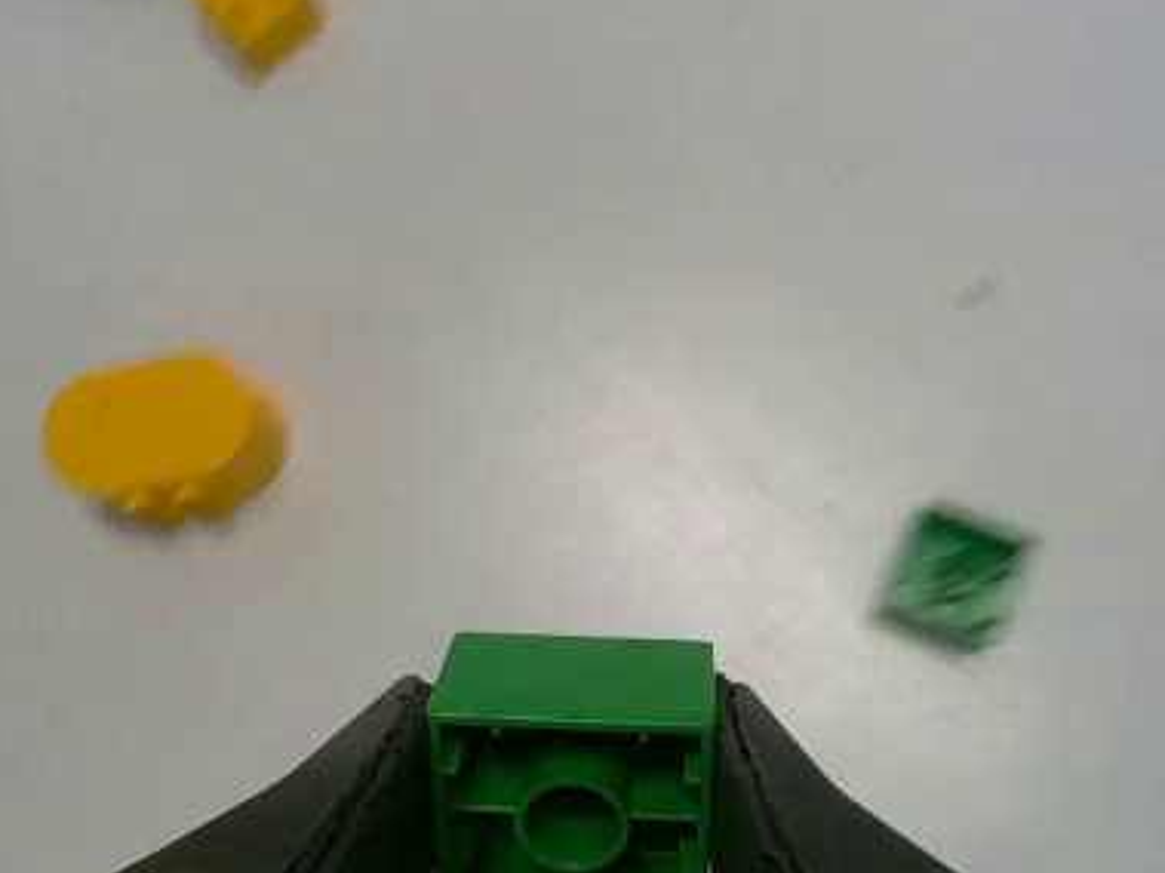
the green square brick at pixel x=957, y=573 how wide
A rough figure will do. About 32 mm, judging by the image.
